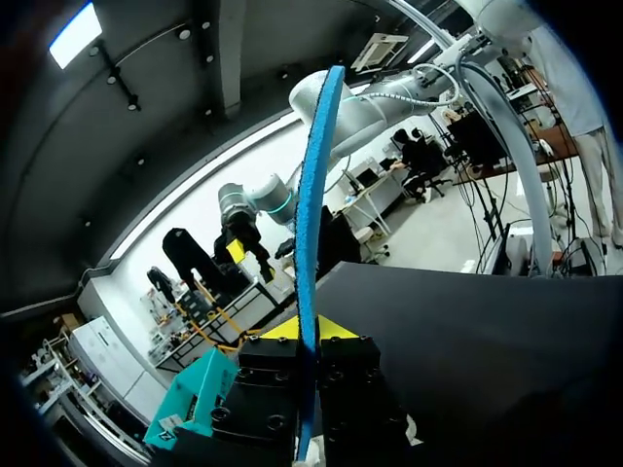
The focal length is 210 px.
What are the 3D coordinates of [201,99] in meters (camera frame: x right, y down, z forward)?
(-1.634, -2.103, 2.268)

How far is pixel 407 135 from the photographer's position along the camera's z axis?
272.9 cm

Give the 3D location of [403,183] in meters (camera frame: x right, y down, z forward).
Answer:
(1.542, -0.910, 3.063)

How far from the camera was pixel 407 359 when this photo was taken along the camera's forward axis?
317 millimetres

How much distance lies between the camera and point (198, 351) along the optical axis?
271.3 centimetres

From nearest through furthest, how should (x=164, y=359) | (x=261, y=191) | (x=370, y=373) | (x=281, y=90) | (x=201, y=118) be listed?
(x=370, y=373)
(x=261, y=191)
(x=164, y=359)
(x=201, y=118)
(x=281, y=90)

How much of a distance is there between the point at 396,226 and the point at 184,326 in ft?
12.345

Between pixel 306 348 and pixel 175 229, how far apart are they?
241.5 centimetres

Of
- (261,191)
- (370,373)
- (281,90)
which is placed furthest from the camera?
(281,90)

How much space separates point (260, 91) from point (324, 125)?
393.1 cm

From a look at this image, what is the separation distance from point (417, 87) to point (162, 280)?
2907 millimetres

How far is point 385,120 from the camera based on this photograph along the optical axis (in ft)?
1.175

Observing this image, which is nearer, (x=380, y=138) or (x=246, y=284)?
(x=246, y=284)

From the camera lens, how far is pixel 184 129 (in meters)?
2.552

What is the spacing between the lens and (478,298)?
30.0 centimetres

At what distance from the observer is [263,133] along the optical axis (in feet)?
9.919

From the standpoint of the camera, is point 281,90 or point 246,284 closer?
point 246,284

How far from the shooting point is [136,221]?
7.535 feet

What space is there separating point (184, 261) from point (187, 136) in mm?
2115

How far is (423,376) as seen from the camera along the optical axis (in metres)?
0.257

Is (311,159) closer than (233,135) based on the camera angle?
Yes

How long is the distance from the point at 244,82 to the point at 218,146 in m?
1.205

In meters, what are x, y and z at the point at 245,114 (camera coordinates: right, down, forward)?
(-1.076, -2.085, 2.879)
